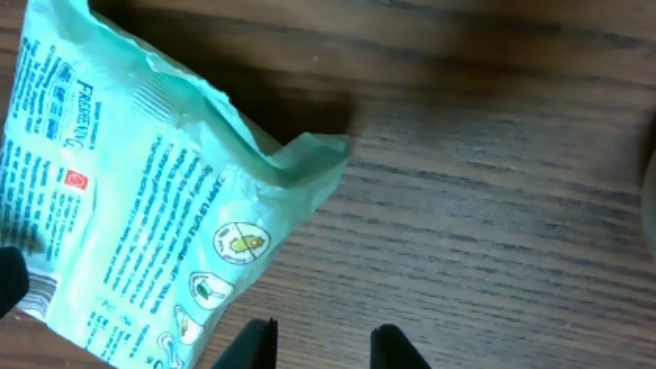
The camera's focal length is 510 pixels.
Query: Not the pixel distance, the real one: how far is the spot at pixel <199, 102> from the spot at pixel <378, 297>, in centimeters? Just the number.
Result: 7.7
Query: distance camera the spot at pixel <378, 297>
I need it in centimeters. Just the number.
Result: 14.6
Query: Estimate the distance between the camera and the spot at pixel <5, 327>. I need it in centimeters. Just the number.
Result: 20.5
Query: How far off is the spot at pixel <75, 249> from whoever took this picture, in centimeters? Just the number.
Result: 13.5
